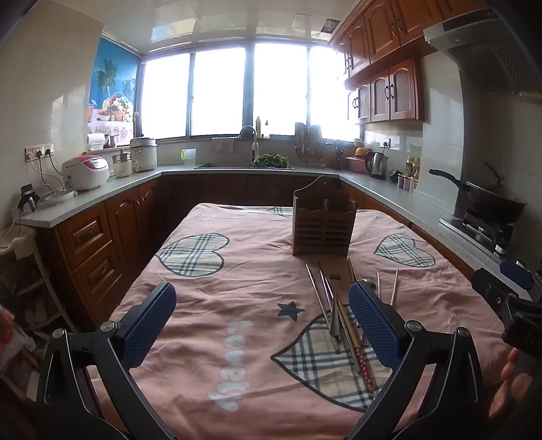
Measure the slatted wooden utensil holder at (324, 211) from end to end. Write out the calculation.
Actual span ~ 18.7 cm
Edge pixels: (323, 253), (325, 177)
Span in the image = sqrt((325 - 323)**2 + (253 - 177)**2) = 76 px
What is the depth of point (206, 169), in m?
1.526
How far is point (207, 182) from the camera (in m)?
1.552
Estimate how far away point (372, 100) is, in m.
1.283
